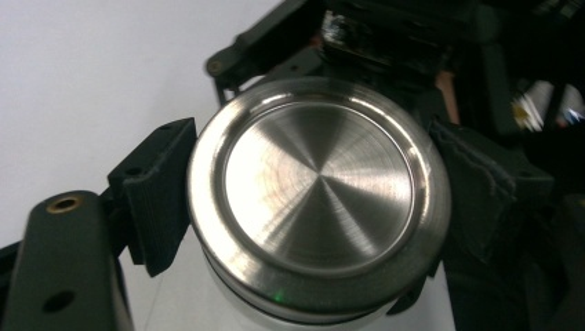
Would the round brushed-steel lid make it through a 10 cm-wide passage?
yes
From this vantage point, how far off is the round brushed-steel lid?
7.8 cm
